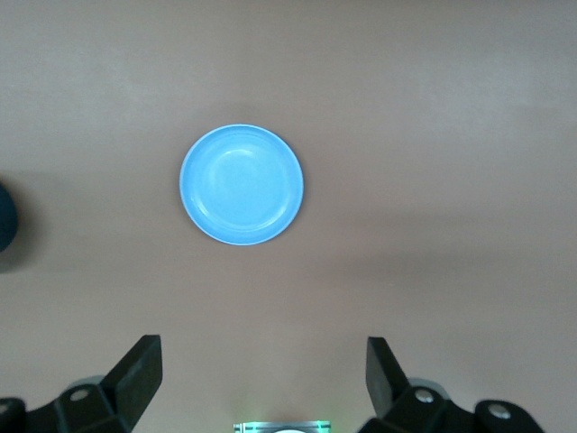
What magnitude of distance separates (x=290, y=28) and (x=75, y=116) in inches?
14.72

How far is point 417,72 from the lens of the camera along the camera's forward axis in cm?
56.8

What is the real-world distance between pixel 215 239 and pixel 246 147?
0.558 feet

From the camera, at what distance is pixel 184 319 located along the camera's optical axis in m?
0.646

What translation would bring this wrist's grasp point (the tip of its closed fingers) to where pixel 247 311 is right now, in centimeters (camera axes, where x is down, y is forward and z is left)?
(11.4, 48.4, 7.0)

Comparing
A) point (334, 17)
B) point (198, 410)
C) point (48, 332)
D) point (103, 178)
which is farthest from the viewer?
point (198, 410)

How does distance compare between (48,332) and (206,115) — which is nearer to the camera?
(206,115)

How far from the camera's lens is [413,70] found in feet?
1.861

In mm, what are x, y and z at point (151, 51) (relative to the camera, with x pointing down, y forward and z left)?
(-261, 543, 218)

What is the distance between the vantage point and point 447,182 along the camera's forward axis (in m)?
0.611

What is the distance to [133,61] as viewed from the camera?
0.545 m

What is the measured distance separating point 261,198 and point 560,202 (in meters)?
0.541

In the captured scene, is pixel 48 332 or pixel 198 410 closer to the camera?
pixel 48 332

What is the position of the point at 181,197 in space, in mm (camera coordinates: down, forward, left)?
(-36, 596, 186)

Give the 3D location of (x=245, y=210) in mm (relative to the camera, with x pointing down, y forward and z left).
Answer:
(-12, 595, 77)

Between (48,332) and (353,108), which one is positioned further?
(48,332)

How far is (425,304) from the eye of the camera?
2.168 ft

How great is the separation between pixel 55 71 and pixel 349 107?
470 mm

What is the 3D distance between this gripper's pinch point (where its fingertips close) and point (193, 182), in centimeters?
45.5

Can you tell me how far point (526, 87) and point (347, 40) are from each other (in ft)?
1.034

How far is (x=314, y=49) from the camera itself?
21.79 inches

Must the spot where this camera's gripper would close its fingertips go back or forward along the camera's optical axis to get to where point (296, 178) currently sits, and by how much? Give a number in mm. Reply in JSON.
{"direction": "forward", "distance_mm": 417}

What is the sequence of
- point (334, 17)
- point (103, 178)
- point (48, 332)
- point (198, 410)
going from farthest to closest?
point (198, 410)
point (48, 332)
point (103, 178)
point (334, 17)

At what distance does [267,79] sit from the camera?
560 mm

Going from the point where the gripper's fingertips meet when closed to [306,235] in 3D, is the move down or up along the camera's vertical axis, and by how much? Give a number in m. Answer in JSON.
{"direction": "up", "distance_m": 0.028}

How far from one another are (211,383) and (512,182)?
67.6cm

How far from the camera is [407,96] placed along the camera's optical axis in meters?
0.576
